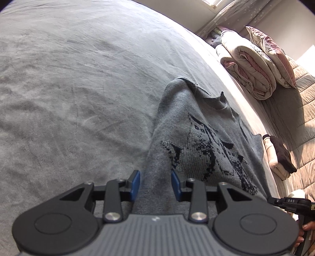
> Pixel [236, 61] from the grey bedspread at pixel [78, 82], distance? (Unit: cm) Roughly is fine. Leave out the unit.
103
> Which of the grey bedspread at pixel [78, 82] and pixel [181, 25] is at the front, depth-wise?
grey bedspread at pixel [78, 82]
> Tell me the distance from the viewpoint to pixel [157, 146]. (Unit: cm) Roughly is fine. Leave out the unit.
18
> From the camera, how far is pixel [93, 91]? (Unit: cm) Roughly is fine. Leave out the unit.
19
> How far from the camera would you say the rolled quilt at pixel [250, 68] is? (Unit: cm) Roughly is fine. Leave out the unit.
80
> What's the distance from my viewpoint to pixel [172, 138]? (Unit: cm) Roughly is fine. Leave out the unit.
19
